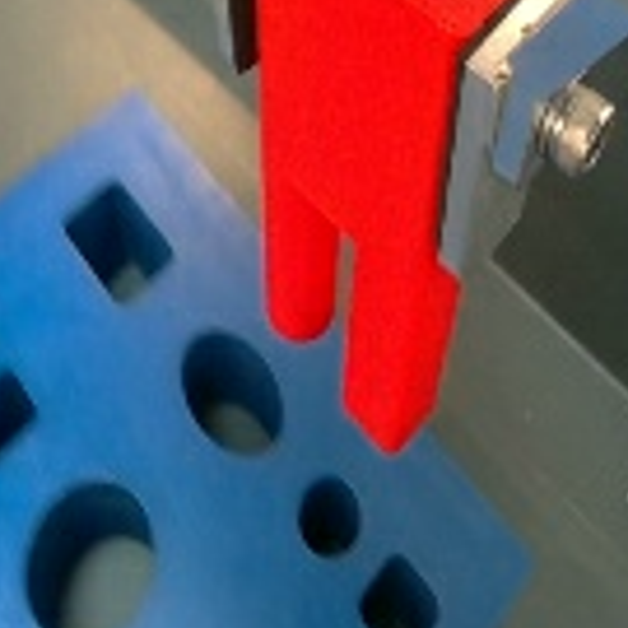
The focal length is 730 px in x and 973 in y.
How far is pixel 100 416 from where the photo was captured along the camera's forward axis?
0.27m

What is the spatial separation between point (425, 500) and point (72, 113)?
0.25 m

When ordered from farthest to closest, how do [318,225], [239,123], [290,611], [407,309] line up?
1. [239,123]
2. [290,611]
3. [318,225]
4. [407,309]

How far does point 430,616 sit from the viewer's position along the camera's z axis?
0.837 ft

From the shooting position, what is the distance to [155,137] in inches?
12.50

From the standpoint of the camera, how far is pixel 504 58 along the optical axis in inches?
4.09

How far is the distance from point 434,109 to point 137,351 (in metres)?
0.19

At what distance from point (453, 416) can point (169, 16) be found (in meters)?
0.24

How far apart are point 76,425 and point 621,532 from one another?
225 millimetres

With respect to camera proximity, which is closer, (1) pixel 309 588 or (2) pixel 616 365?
(1) pixel 309 588

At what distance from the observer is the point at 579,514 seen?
1.026 feet

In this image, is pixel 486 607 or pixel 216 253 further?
pixel 216 253

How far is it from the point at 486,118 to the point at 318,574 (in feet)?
0.55

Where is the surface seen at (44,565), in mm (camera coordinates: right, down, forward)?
(-96, 67, 261)

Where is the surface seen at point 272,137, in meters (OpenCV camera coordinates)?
(-0.009, -0.028, 0.152)

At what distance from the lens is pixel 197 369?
0.968 feet

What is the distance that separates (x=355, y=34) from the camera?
4.69 inches

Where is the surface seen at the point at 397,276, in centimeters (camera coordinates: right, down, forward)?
(1.6, -0.6, 14.1)

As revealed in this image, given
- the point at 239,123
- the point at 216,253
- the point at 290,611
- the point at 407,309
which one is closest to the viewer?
the point at 407,309

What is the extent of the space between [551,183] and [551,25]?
0.772 ft

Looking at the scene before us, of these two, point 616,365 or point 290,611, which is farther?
point 616,365

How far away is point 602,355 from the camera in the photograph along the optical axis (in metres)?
0.34

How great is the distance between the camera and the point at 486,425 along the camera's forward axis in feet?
1.07
